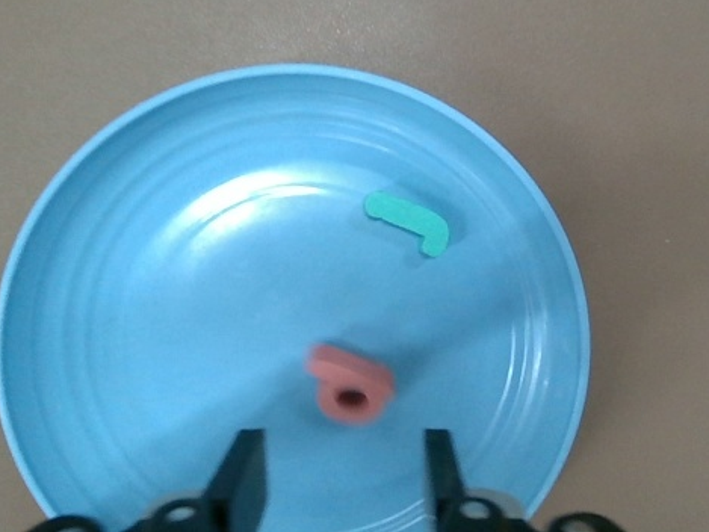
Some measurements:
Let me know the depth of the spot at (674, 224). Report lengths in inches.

About 8.7 in.

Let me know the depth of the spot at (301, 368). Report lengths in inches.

About 8.6 in.

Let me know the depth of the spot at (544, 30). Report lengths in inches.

About 8.2 in.

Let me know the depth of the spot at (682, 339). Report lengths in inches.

About 9.0 in.

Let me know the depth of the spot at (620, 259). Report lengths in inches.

About 8.8 in.

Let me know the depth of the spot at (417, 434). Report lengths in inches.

About 8.8 in.

